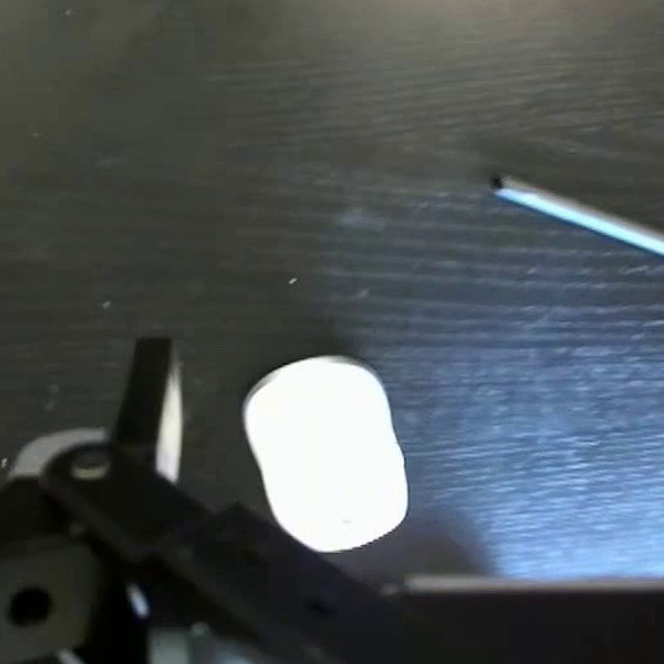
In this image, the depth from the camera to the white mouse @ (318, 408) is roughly 16.3 inches.
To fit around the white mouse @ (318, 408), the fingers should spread 2.4 inches.
